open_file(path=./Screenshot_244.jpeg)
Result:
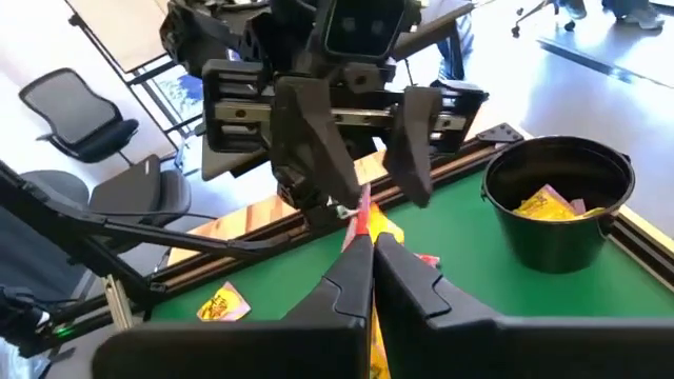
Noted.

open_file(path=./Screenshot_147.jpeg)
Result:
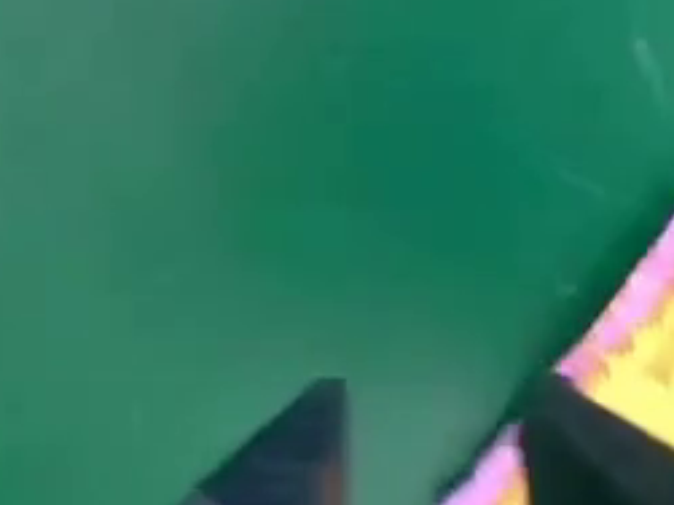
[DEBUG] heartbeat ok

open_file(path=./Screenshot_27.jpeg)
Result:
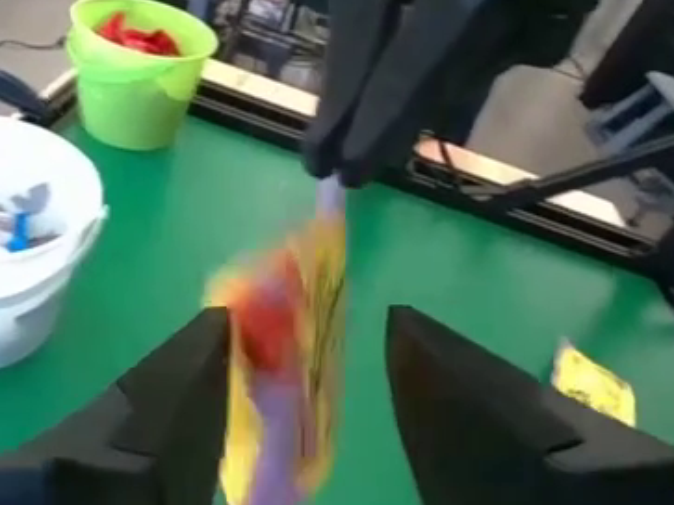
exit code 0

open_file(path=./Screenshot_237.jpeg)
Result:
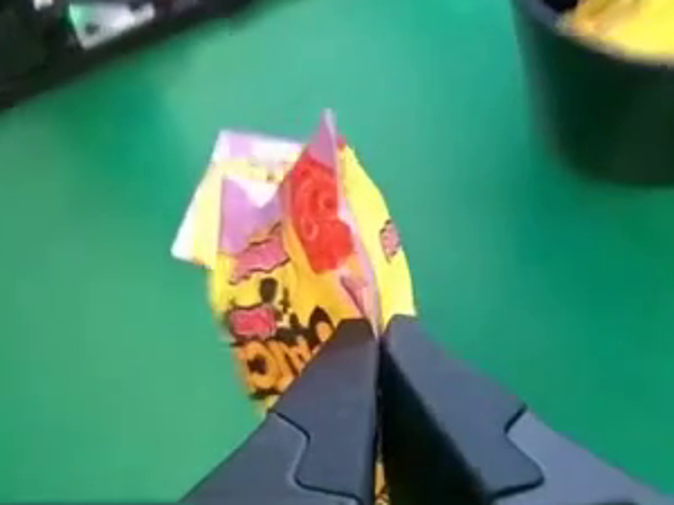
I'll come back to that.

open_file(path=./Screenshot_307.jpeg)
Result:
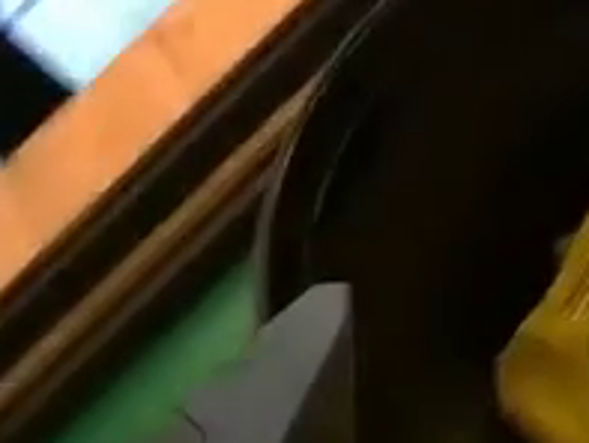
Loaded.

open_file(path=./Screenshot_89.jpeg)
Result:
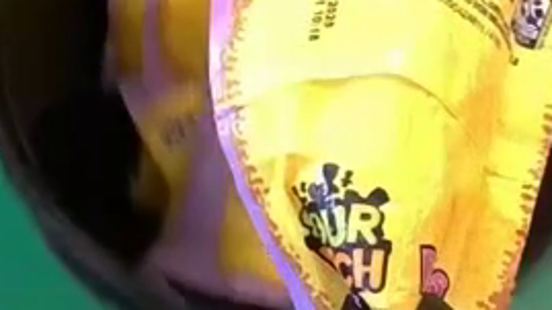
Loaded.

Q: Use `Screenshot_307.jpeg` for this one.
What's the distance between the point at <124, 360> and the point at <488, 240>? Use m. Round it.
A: approximately 0.2 m
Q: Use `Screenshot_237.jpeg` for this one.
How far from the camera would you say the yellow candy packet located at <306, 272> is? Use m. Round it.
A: approximately 0.1 m
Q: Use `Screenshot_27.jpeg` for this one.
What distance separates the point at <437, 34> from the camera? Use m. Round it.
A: approximately 0.1 m
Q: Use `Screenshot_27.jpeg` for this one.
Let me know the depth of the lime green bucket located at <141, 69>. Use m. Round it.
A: approximately 0.5 m
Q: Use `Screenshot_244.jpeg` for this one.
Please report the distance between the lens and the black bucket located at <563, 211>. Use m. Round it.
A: approximately 0.4 m
